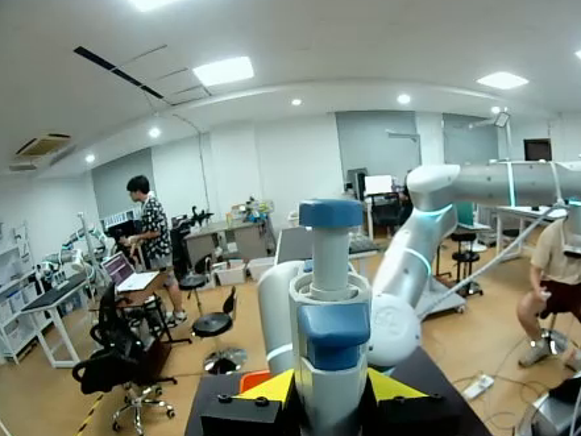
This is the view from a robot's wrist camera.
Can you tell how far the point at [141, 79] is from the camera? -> 2.35 m
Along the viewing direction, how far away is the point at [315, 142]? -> 5.22 m
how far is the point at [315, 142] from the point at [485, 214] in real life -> 3.30 m
